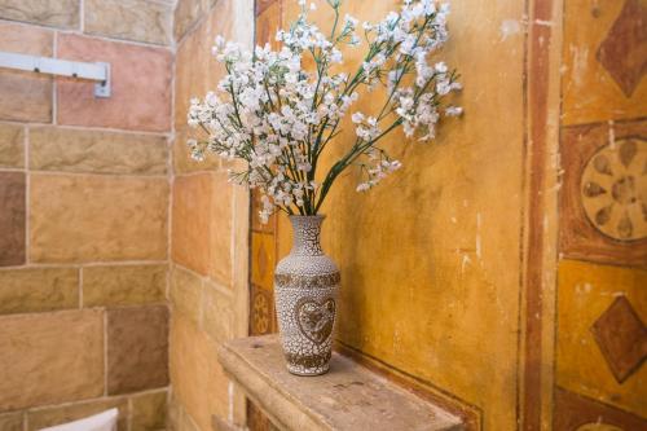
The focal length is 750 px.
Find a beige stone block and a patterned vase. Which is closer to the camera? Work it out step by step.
Beige stone block: pixel (97, 218), depth ≈ 220.2 cm
Patterned vase: pixel (307, 299), depth ≈ 114.7 cm
Depths: 114.7 < 220.2
Closer: patterned vase
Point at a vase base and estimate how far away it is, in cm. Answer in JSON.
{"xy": [307, 370], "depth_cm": 117.7}
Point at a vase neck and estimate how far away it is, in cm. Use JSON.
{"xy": [307, 236], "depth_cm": 118.7}
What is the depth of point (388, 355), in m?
1.184
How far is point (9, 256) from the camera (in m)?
2.068
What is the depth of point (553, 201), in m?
0.928
